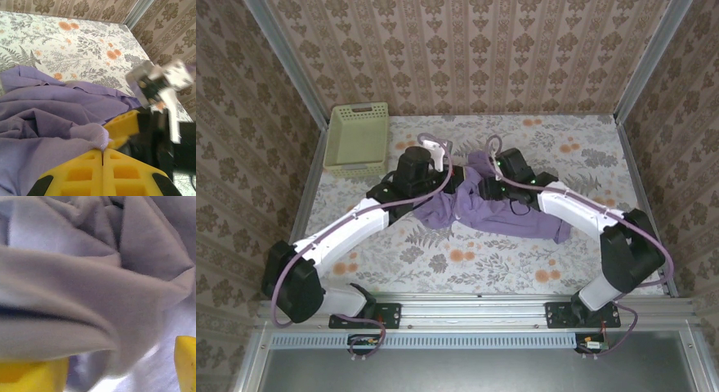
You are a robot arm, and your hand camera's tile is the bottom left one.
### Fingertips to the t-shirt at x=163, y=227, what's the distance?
Distance is 100 mm.

